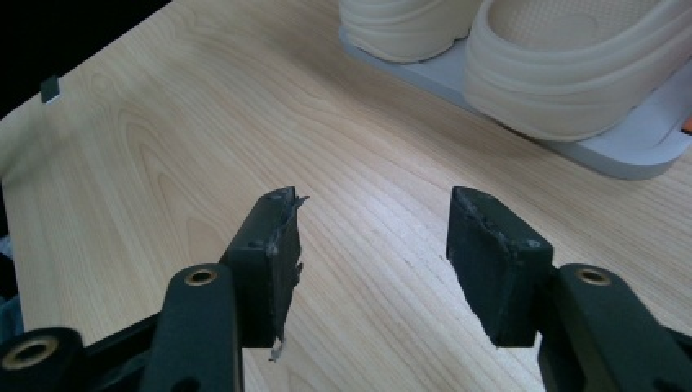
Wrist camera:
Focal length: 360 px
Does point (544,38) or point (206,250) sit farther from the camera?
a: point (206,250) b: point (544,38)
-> a
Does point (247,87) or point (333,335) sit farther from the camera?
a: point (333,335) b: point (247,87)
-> b
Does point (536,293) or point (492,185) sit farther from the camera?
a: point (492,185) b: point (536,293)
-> a
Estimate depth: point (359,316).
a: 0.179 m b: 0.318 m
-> a
